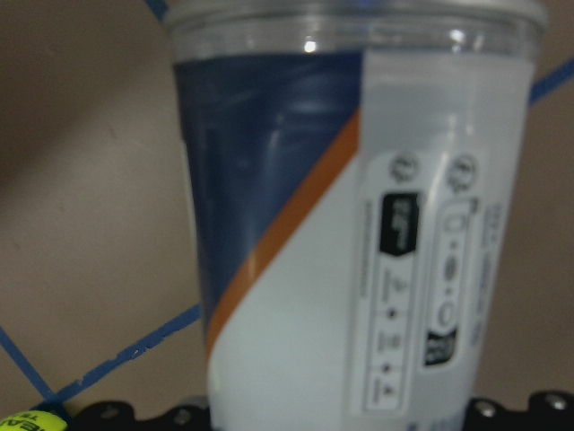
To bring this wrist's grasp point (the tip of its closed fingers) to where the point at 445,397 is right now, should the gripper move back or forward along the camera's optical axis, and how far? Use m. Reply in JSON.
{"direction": "back", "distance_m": 0.050}

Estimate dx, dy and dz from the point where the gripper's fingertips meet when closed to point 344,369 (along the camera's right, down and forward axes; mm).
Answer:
(-1, -28, -79)

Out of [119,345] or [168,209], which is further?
[119,345]

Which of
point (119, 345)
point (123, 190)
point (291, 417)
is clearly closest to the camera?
point (291, 417)

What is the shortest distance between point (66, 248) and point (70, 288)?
0.03m

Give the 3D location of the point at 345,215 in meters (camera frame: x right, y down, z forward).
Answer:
(0.012, 0.000, 0.091)

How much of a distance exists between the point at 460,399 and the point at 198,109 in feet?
0.34

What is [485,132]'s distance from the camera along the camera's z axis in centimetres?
20.1

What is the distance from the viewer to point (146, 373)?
0.979 feet

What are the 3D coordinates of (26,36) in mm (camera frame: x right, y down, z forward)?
(-163, -113, 258)

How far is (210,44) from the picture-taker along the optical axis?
0.12 metres

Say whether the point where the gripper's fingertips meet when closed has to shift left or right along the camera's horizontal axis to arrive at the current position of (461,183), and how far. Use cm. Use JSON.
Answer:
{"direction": "right", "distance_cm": 6.6}

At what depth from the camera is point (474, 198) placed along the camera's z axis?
19.5 centimetres

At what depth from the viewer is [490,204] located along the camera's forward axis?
8.37 inches

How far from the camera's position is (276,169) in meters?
0.09

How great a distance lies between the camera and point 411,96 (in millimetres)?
176

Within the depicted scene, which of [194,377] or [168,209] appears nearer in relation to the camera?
[168,209]

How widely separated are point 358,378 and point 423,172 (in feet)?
0.37

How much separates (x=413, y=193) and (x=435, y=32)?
0.07 meters

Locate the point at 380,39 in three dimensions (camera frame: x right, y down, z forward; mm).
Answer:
(25, -48, 112)

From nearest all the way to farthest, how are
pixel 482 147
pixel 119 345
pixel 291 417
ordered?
pixel 291 417, pixel 482 147, pixel 119 345

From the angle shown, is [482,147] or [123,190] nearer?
[482,147]

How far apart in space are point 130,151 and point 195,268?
0.09m

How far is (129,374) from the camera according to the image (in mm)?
299

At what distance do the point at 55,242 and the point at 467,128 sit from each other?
0.27 metres

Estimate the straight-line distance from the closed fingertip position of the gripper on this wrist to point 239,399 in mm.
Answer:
54

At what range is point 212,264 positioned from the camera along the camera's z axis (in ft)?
0.32
